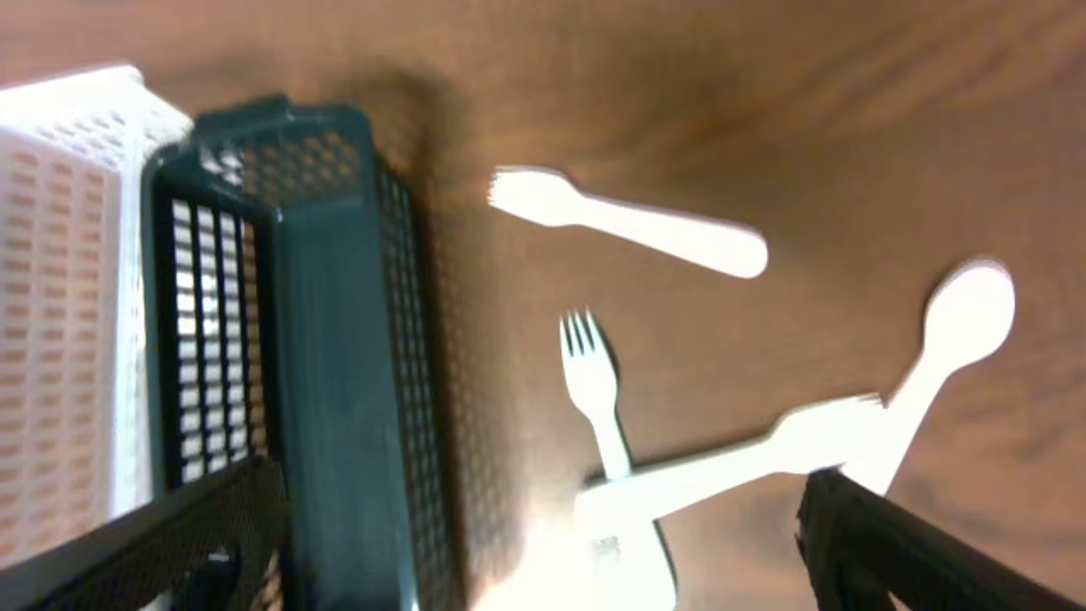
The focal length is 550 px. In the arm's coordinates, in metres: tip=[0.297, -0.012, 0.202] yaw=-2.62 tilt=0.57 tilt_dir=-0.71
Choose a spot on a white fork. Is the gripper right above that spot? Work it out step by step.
White fork: at (586, 362)
Where the gripper would land: (621, 408)
Gap right in the picture ≈ -0.019 m
Gap up in the picture ≈ 0.026 m
Picture right, in the arm's axes = (cos(yaw), sin(yaw)) = (cos(-2.62), sin(-2.62)) = (-0.867, -0.498)
Picture up, in the arm's axes = (-sin(yaw), cos(yaw)) = (0.498, -0.867)
Move = gap right × picture right + gap up × picture up = -0.019 × (-0.867, -0.498) + 0.026 × (0.498, -0.867) = (0.029, -0.013) m
New position = tip + move = (0.297, -0.012) + (0.029, -0.013) = (0.326, -0.025) m
Length of the move = √(0.029² + (-0.013)²) = 0.032 m
Lined up (within 0.02 m)? 0.032 ≥ 0.02, so no
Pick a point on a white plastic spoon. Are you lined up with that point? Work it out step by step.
White plastic spoon: at (971, 304)
Where the gripper would land: (621, 408)
Gap right in the picture ≈ 0.172 m
Gap up in the picture ≈ 0.053 m
Picture right, in the arm's axes = (cos(yaw), sin(yaw)) = (cos(-2.62), sin(-2.62)) = (-0.867, -0.498)
Picture up, in the arm's axes = (-sin(yaw), cos(yaw)) = (0.498, -0.867)
Move = gap right × picture right + gap up × picture up = 0.172 × (-0.867, -0.498) + 0.053 × (0.498, -0.867) = (-0.123, -0.132) m
New position = tip + move = (0.297, -0.012) + (-0.123, -0.132) = (0.174, -0.144) m
Length of the move = √((-0.123)² + (-0.132)²) = 0.180 m
Lined up (within 0.02 m)? 0.180 ≥ 0.02, so no
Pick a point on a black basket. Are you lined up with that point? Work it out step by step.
Black basket: at (292, 370)
Where the gripper would land: (621, 408)
Gap right in the picture ≈ -0.201 m
Gap up in the picture ≈ 0.019 m
Picture right, in the arm's axes = (cos(yaw), sin(yaw)) = (cos(-2.62), sin(-2.62)) = (-0.867, -0.498)
Picture up, in the arm's axes = (-sin(yaw), cos(yaw)) = (0.498, -0.867)
Move = gap right × picture right + gap up × picture up = -0.201 × (-0.867, -0.498) + 0.019 × (0.498, -0.867) = (0.184, 0.084) m
New position = tip + move = (0.297, -0.012) + (0.184, 0.084) = (0.481, 0.072) m
Length of the move = √(0.184² + 0.084²) = 0.202 m
Lined up (within 0.02 m)? 0.202 ≥ 0.02, so no
